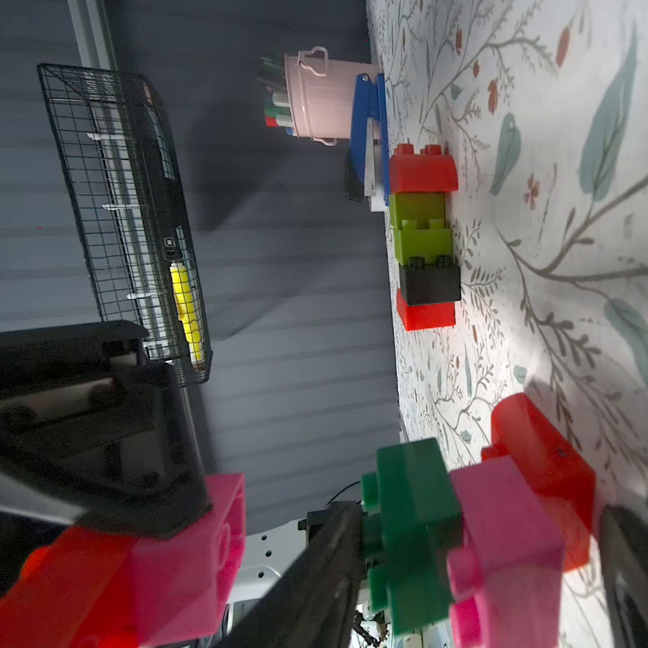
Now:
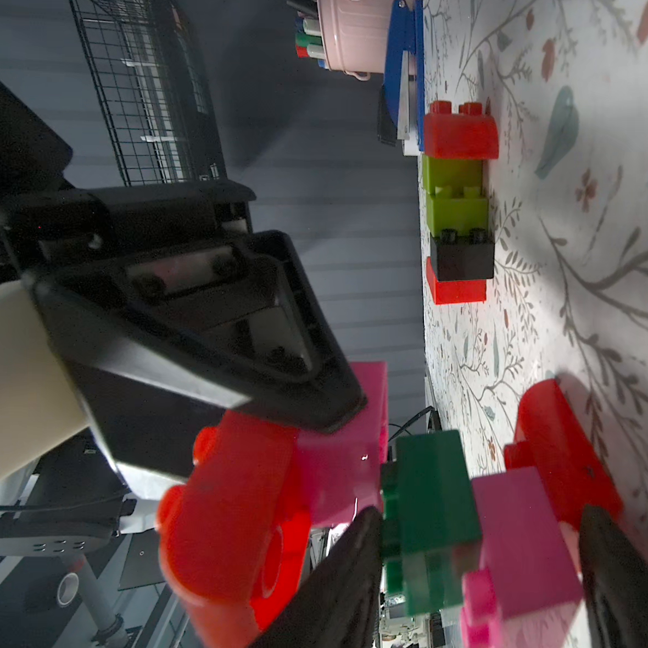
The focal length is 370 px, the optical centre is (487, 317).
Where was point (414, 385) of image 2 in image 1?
[388, 440]
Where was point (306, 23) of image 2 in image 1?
[275, 96]
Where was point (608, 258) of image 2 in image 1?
[554, 242]
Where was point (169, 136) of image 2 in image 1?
[133, 202]
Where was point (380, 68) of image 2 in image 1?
[346, 134]
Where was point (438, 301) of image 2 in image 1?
[410, 328]
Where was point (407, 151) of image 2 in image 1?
[374, 207]
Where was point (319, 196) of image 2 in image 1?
[287, 256]
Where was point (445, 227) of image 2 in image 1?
[413, 255]
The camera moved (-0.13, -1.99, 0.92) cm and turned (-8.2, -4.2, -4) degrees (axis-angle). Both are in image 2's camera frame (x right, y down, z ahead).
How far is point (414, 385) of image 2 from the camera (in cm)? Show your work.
Same point in image 1: (388, 440)
Lens distortion: small, but non-square pixels can throw off triangulation
Depth by eye ≈ 82.3 cm
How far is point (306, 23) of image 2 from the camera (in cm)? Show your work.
Same point in image 1: (275, 96)
Lens distortion: small, but non-square pixels can throw off triangulation
Depth by eye ≈ 43.4 cm
